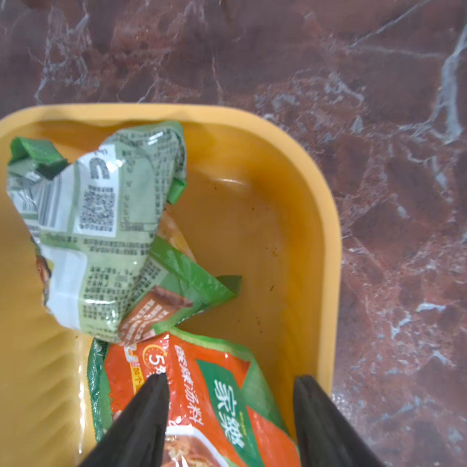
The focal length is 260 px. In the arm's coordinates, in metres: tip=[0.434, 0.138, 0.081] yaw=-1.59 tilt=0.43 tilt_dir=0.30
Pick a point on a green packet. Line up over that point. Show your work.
Green packet: pixel (124, 287)
Going straight down, the gripper lands at: (236, 358)
Gap right in the image ≈ -0.036 m
Gap up in the image ≈ 0.034 m
Image right, in the arm's axes = (cos(yaw), sin(yaw)) = (cos(-1.59), sin(-1.59)) = (-0.019, -1.000)
Image up, in the arm's axes = (-sin(yaw), cos(yaw)) = (1.000, -0.019)
Move = gap right · image right + gap up · image up = -0.036 · (-0.019, -1.000) + 0.034 · (1.000, -0.019) = (0.035, 0.035) m
Goal = tip + move = (0.434, 0.138) + (0.035, 0.035) = (0.469, 0.173) m
Length of the move = √(0.035² + 0.035²) = 0.049 m
Lined up before the move (within 0.02 m)? 0.049 ≥ 0.02, so no
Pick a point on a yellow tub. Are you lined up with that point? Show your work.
Yellow tub: pixel (256, 218)
Going straight down, the gripper lands at: (236, 358)
Gap right in the image ≈ 0.006 m
Gap up in the image ≈ 0.057 m
Image right, in the arm's axes = (cos(yaw), sin(yaw)) = (cos(-1.59), sin(-1.59)) = (-0.019, -1.000)
Image up, in the arm's axes = (-sin(yaw), cos(yaw)) = (1.000, -0.019)
Move = gap right · image right + gap up · image up = 0.006 · (-0.019, -1.000) + 0.057 · (1.000, -0.019) = (0.057, -0.007) m
Goal = tip + move = (0.434, 0.138) + (0.057, -0.007) = (0.491, 0.131) m
Length of the move = √(0.057² + (-0.007)²) = 0.057 m
Lined up (within 0.02 m)? 0.057 ≥ 0.02, so no
